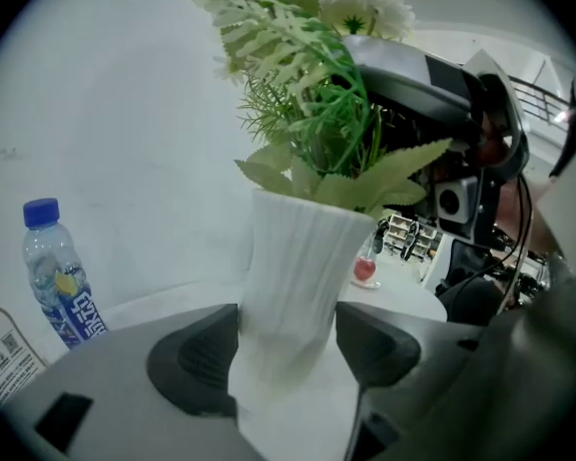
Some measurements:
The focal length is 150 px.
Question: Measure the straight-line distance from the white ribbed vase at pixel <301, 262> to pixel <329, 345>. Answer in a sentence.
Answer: They're about 0.262m apart.

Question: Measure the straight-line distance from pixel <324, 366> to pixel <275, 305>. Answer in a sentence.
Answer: They're about 0.221m apart.

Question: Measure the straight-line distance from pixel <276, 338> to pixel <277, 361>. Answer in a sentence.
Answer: They're about 0.023m apart.

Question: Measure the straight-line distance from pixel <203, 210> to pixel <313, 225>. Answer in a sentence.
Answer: They're about 0.290m apart.

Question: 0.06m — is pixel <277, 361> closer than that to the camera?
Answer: No.

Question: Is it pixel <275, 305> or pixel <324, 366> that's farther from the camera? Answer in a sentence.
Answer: Pixel <324, 366> is the more distant one.

